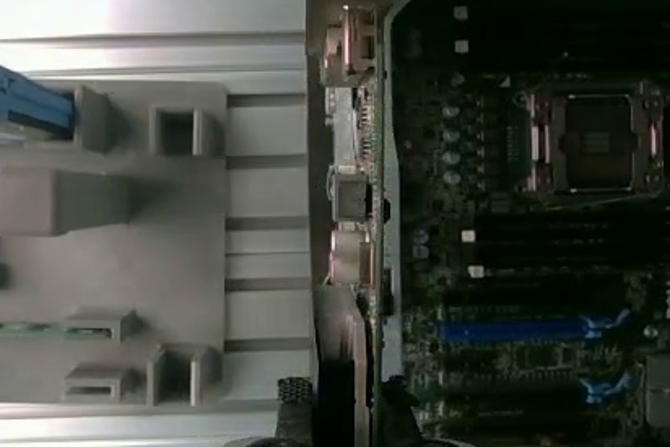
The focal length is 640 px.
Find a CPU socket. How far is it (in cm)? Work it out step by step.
Pixel: (596, 134)
Edges: (530, 142), (662, 142)
Apparent size = 662 - 530 = 132 px
Actual size ~ 8.3 cm
Depth = focal length * actual size / apparent size = 640 * 8.3 / 132 = 40.2 cm
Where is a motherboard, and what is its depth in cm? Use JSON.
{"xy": [605, 181], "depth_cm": 39.8}
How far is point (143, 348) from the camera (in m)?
0.410
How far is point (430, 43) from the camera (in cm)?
39.4
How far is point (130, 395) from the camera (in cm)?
39.8
